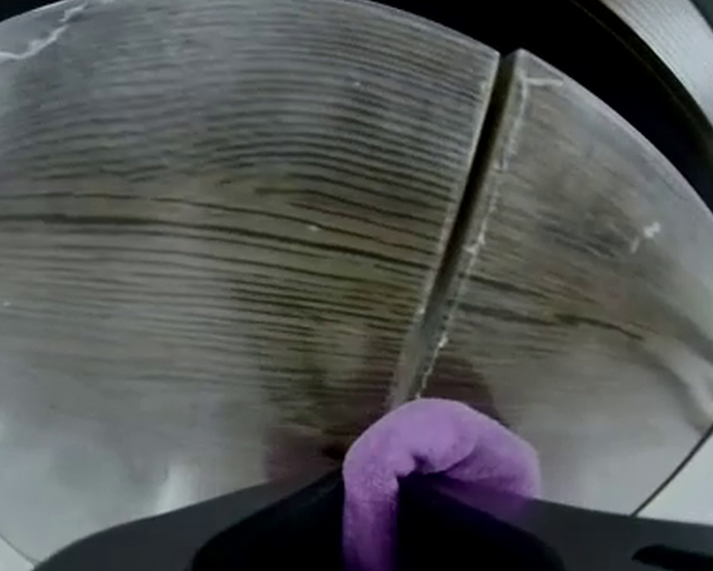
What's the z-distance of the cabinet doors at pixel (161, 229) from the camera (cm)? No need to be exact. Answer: 6 cm
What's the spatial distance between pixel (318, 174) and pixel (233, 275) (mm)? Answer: 31 mm
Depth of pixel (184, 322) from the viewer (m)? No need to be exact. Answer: 0.07 m
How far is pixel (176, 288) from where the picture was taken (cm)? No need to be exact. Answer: 7 cm
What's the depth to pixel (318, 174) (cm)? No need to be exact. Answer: 6 cm
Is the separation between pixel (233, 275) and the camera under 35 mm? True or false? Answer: false
